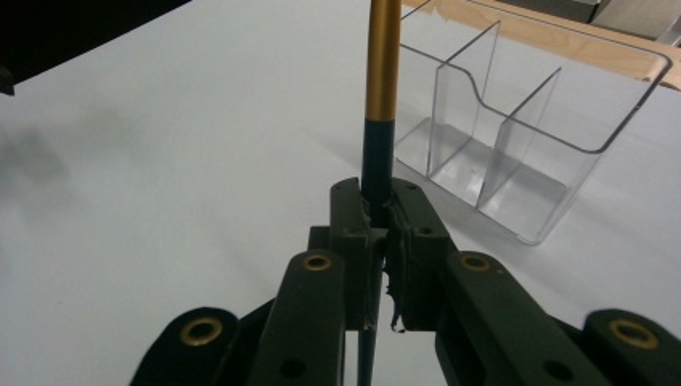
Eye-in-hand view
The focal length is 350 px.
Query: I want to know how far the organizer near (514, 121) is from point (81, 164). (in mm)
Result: Around 362 millimetres
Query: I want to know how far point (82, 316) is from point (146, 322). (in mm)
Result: Around 49 millimetres
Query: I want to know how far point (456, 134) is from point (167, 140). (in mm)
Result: Around 263 millimetres
